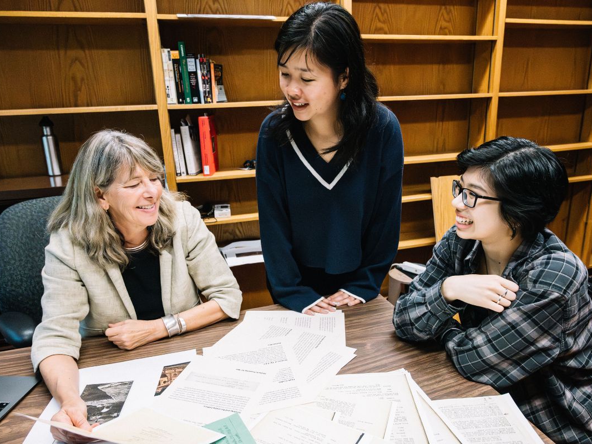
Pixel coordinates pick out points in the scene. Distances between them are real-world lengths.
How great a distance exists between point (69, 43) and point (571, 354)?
8.99 ft

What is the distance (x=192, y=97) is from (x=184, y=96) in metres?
0.04

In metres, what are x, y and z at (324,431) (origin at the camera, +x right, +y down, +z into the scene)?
(0.05, 0.40, 0.79)

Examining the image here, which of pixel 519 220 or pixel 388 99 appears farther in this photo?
pixel 388 99

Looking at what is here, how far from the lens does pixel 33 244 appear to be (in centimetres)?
146

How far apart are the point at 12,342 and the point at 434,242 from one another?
2603 mm

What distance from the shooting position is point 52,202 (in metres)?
1.52

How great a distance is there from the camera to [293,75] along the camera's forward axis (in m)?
1.18

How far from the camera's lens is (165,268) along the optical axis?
1285 millimetres

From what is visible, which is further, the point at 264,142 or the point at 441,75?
the point at 441,75

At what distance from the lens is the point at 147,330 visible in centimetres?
113

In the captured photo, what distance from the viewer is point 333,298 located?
1.30 metres

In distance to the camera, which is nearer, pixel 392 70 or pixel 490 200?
pixel 490 200

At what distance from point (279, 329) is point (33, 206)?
3.30 ft

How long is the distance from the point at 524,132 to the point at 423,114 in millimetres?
925

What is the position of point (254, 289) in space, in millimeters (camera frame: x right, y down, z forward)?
(-307, 499, 3075)

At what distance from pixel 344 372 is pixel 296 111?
2.41ft

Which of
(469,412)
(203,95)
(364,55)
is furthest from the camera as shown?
(203,95)

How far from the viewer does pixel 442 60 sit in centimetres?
293

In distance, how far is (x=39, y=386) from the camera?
987 mm

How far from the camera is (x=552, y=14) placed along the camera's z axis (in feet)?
10.00

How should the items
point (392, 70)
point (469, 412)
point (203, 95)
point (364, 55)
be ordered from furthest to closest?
point (392, 70) → point (203, 95) → point (364, 55) → point (469, 412)

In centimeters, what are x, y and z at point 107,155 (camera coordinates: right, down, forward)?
(-56, -20, 125)
